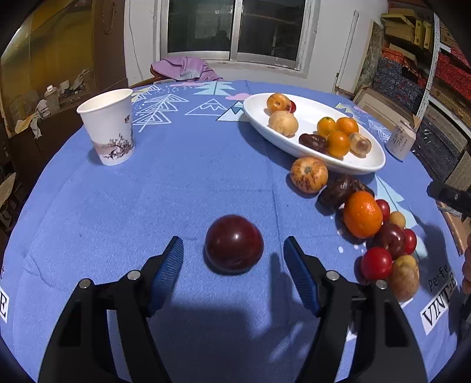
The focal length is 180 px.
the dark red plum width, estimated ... 4cm
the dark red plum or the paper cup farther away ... The paper cup
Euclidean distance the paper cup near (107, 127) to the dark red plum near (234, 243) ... 18cm
